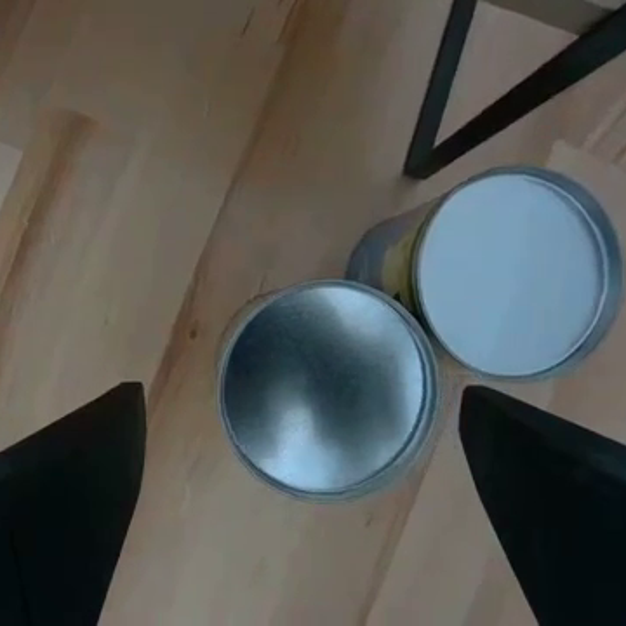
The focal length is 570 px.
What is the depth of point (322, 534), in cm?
26.9
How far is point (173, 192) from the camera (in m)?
0.26
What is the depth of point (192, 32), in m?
0.26
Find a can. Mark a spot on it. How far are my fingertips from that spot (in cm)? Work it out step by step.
Where the fingertips would meet: pixel (314, 416), depth ≈ 11.0 cm
Can: pixel (496, 261), depth ≈ 17.6 cm
Forward = object depth - fingertip depth = 17.6 - 11.0 = 6.6 cm
Right of the fingertips ≈ 6.3 cm
Down from the fingertips ≈ -3.7 cm
Distance = √(forward² + right² + down²) = √(6.6² + 6.3² + (-3.7)²) = 9.8 cm
